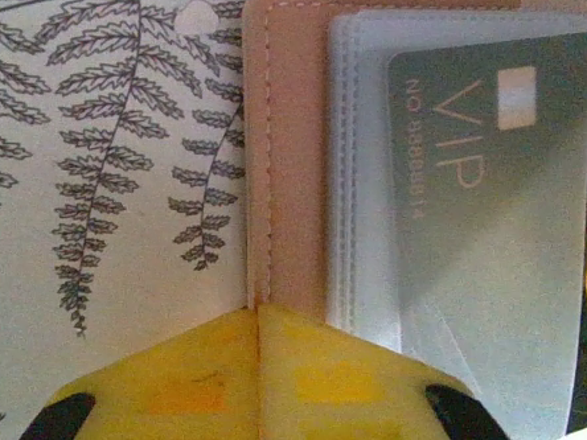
1. the grey card @ (x=492, y=118) relative to the jaws, all three axes please
Right 0.046 m / up 0.033 m / forward 0.024 m.
